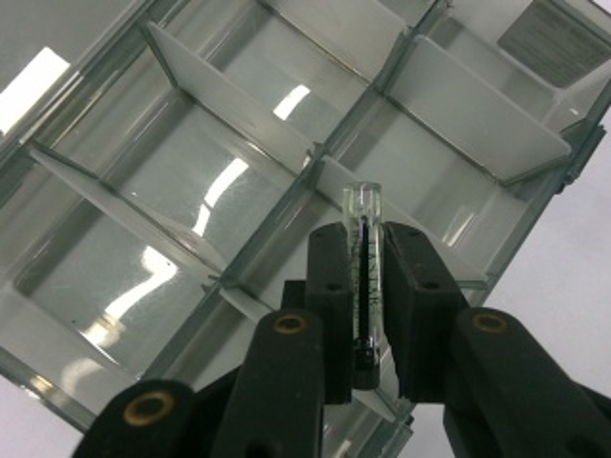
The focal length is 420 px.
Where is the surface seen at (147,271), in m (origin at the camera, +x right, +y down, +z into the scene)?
(-0.057, 0.016, 0.154)

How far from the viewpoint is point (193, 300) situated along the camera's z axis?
0.153 meters

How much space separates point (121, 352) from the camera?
0.494ft

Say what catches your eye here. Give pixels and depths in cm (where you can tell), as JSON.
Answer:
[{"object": "small clear vial", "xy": [363, 205]}, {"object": "divider", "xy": [212, 86], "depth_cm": 13.2}]

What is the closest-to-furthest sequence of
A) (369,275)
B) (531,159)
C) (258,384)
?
(258,384), (369,275), (531,159)

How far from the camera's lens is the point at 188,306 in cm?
15.3

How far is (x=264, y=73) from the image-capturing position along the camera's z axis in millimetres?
161

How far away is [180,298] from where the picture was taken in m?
0.153

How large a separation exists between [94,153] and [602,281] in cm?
20.3

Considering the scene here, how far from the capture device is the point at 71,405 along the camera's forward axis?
115 mm

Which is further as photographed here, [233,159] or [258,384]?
[233,159]

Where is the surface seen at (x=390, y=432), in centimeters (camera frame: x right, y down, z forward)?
(2.3, 5.4, 10.9)

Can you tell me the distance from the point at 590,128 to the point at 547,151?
0.046 ft

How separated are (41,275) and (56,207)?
0.082 ft

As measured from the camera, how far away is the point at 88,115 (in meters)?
0.156

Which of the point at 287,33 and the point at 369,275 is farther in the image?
the point at 287,33

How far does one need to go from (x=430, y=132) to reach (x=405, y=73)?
3.0 centimetres

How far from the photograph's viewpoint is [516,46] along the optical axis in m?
0.158
